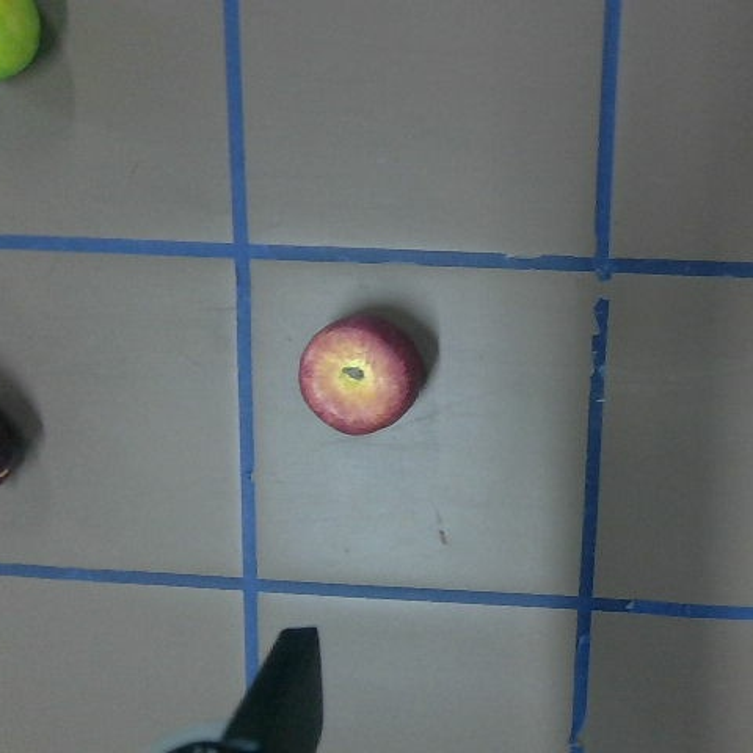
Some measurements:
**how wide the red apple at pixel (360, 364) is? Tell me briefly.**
Somewhere near 7.0 cm.

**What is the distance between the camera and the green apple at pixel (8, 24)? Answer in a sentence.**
It's 42.1 cm away.

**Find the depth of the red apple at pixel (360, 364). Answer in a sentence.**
It's about 43.1 cm away.

